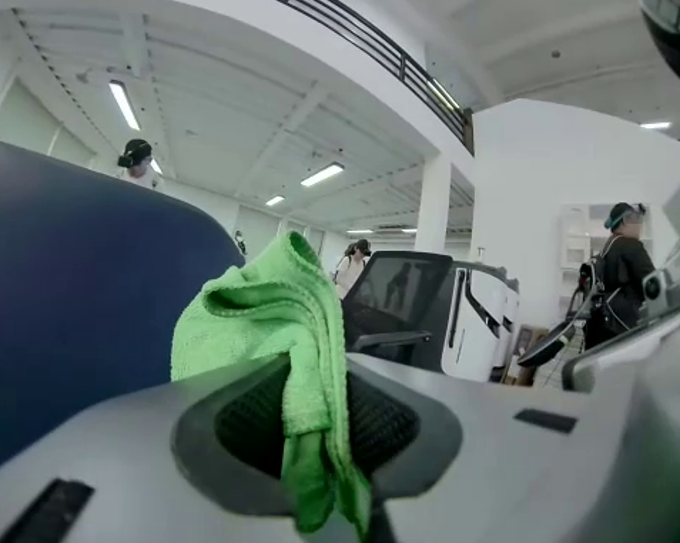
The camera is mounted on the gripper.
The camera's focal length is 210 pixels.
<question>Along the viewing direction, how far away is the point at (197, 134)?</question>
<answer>The distance from the camera to the point at (197, 134) is 108.9 in.</answer>
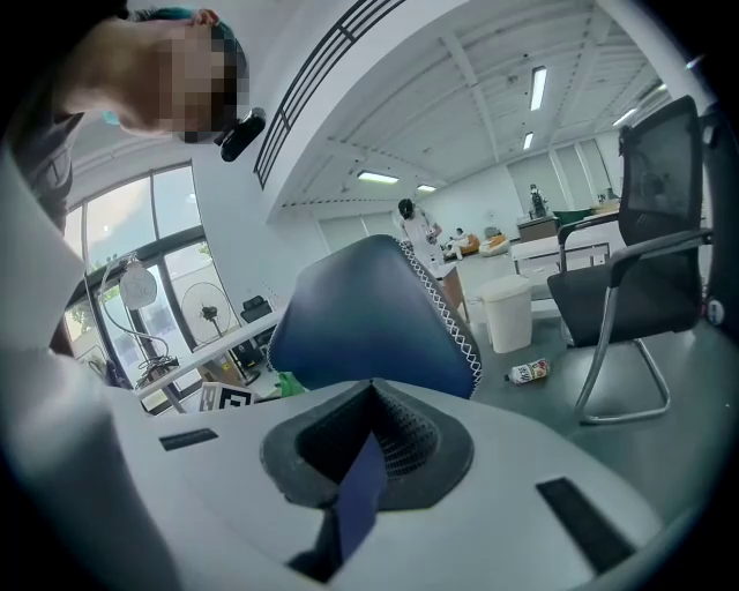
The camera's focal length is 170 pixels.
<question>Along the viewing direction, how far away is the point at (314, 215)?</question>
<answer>The distance from the camera to the point at (314, 215) is 155.1 in.</answer>
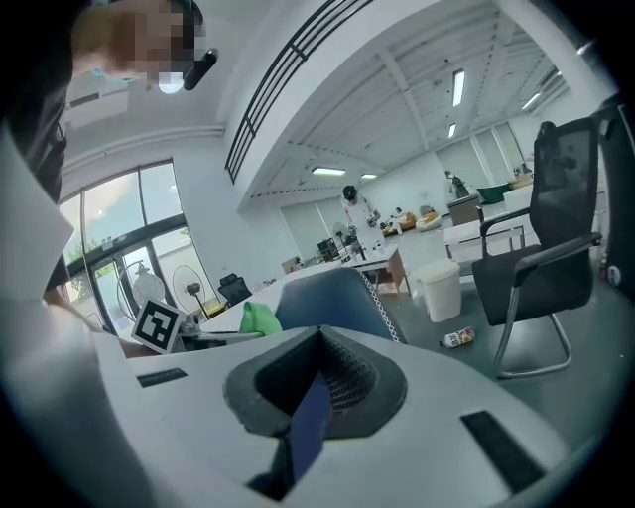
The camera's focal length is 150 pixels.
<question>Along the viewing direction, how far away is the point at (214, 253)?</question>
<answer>The distance from the camera to the point at (214, 253) is 116.8 in.</answer>
